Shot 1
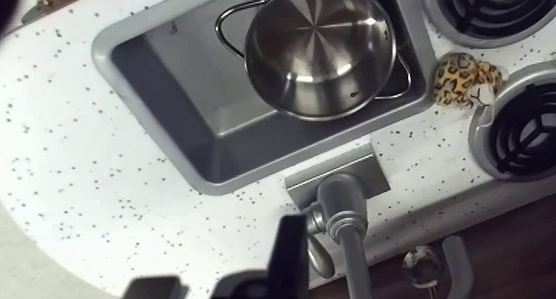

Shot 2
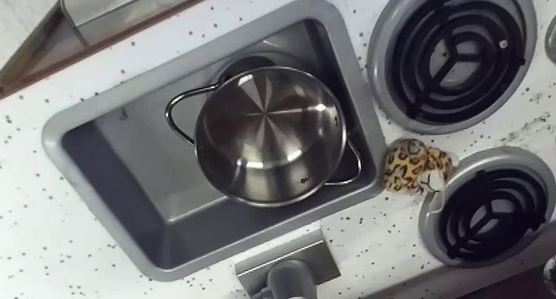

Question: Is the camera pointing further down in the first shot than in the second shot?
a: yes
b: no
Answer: a

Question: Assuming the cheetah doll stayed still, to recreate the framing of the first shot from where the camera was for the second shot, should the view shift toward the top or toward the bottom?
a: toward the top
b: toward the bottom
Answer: b

